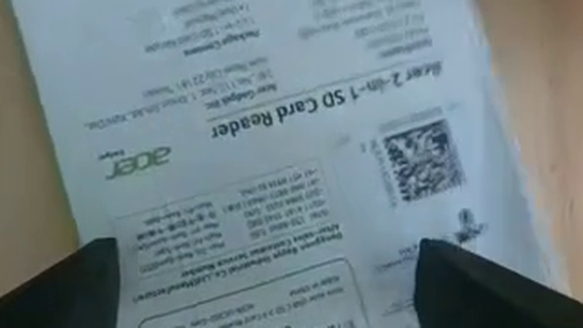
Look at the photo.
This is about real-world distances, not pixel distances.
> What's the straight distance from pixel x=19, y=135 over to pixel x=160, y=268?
Around 1.4 inches, point to point.
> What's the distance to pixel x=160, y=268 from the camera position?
Approximately 4.1 inches.
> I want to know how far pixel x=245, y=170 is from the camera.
I'd estimate 4.3 inches.
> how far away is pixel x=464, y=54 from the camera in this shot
Roughly 4.9 inches from the viewpoint.
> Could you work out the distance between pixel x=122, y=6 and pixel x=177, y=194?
1.4 inches
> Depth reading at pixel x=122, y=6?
Somewhere near 4.3 inches.
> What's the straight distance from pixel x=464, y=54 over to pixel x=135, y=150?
About 2.7 inches.
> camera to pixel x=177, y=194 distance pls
4.2 inches or so.
